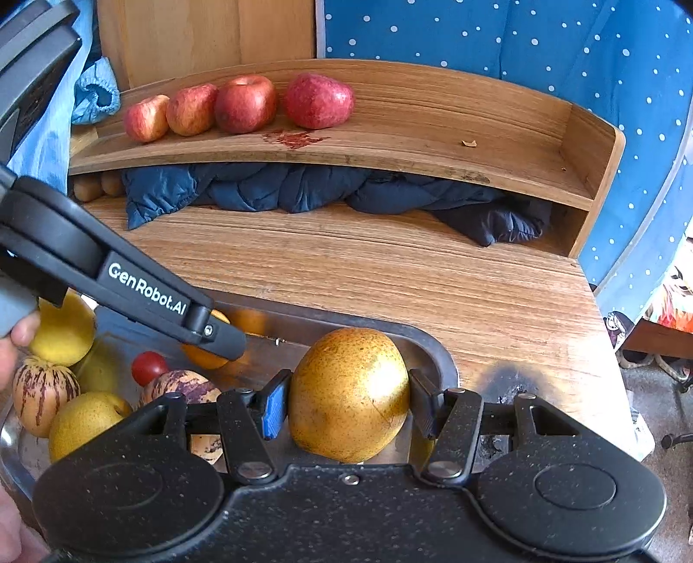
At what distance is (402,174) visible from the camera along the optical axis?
27.9 cm

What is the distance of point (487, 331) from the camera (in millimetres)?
211

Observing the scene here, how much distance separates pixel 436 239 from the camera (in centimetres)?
28.1

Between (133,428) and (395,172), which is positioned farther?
(395,172)

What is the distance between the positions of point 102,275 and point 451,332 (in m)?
0.198

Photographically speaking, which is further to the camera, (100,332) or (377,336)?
(100,332)

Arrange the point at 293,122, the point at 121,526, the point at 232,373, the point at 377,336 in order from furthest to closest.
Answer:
1. the point at 293,122
2. the point at 232,373
3. the point at 377,336
4. the point at 121,526

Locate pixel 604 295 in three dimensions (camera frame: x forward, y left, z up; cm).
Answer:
(36.8, -37.3, 0.5)

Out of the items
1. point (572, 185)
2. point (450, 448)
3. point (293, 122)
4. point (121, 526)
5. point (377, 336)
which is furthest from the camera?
point (293, 122)

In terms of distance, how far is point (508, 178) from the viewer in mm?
235

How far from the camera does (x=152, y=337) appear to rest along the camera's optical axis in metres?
0.200

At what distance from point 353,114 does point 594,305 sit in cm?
31.1

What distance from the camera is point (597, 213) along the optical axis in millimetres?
229

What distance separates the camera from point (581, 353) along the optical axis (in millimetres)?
194

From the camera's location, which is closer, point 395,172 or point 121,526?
point 121,526

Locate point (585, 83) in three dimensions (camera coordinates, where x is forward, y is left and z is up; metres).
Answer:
(0.222, -0.256, 0.234)

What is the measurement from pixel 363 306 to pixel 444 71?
25.6cm

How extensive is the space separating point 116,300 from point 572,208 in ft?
1.122

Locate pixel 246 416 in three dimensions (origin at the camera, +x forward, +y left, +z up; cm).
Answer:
(7.8, 2.8, -3.1)

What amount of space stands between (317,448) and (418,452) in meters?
0.062

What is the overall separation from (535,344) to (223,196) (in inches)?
12.41

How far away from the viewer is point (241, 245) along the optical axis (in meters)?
0.273

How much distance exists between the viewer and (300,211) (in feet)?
1.001
